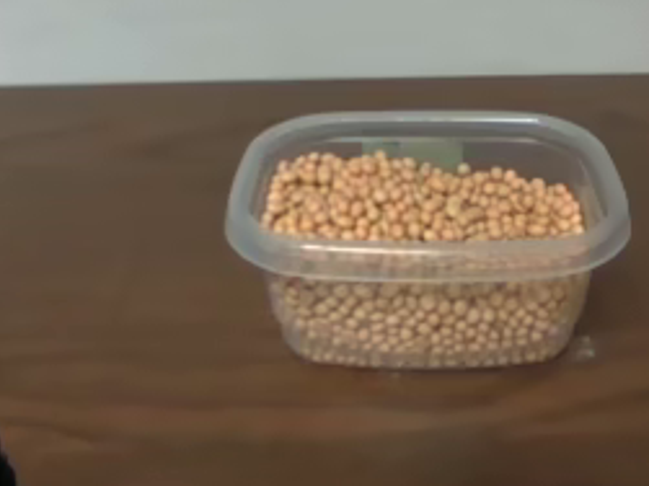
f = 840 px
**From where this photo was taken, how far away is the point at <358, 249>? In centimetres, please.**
31.1cm.

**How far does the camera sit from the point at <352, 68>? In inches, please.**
24.4in.

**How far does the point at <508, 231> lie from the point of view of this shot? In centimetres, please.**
35.1cm.

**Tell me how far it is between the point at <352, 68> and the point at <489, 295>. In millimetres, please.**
337mm.

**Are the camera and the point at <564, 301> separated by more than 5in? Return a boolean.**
True

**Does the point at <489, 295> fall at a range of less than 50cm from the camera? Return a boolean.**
True

